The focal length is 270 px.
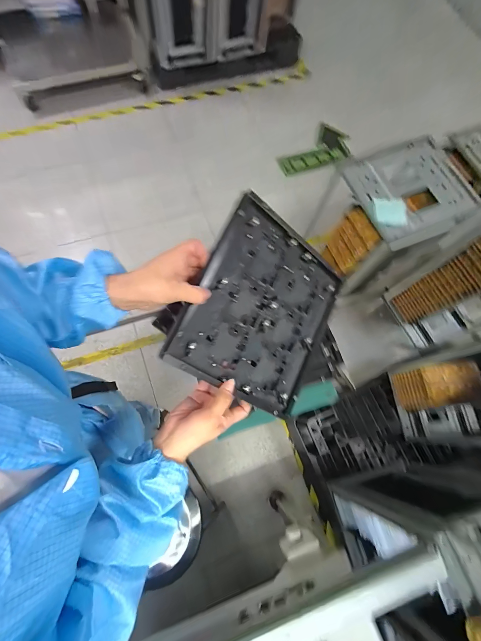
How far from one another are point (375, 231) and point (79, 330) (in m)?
0.841

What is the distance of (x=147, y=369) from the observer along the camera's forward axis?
1.225 meters

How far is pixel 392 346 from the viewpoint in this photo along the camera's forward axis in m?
1.263

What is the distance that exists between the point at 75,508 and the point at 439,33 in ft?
8.355

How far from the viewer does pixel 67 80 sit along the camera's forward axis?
1.661 meters

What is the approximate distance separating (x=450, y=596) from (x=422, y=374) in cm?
64.7

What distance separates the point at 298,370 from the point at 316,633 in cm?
48.9

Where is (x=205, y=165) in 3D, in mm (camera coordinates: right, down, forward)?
(-258, -1031, 1948)

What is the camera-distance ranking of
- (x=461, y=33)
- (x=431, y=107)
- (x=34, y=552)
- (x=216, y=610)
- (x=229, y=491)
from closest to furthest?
(x=34, y=552), (x=216, y=610), (x=229, y=491), (x=461, y=33), (x=431, y=107)

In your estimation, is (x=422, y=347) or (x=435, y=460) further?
(x=422, y=347)

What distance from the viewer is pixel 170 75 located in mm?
1767

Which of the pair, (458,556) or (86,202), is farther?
(86,202)

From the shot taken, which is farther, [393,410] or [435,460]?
[393,410]

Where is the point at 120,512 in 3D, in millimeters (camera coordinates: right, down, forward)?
(-144, 229, 277)

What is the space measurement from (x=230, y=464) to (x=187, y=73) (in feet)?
7.387

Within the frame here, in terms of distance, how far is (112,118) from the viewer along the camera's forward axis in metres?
1.752

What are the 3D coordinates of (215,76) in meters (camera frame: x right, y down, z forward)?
(-0.176, -1.474, 1.828)

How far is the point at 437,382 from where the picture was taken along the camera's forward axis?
0.987m

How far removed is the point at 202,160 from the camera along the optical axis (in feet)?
6.286

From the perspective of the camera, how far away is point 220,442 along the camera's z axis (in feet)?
4.092

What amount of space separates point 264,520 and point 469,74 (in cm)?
259.5

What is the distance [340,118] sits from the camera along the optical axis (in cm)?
204.0

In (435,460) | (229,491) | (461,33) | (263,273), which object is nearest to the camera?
(263,273)
